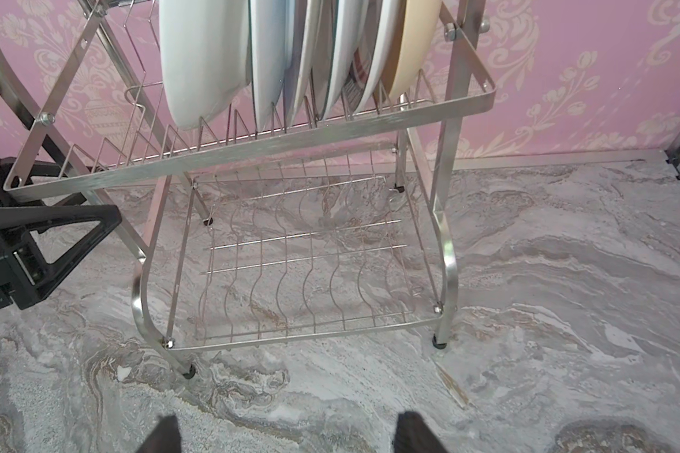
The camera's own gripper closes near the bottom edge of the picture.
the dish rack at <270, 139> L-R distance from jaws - Left by 6 mm.
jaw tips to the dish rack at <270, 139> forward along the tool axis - 154 mm.
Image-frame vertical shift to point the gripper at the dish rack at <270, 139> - Up.
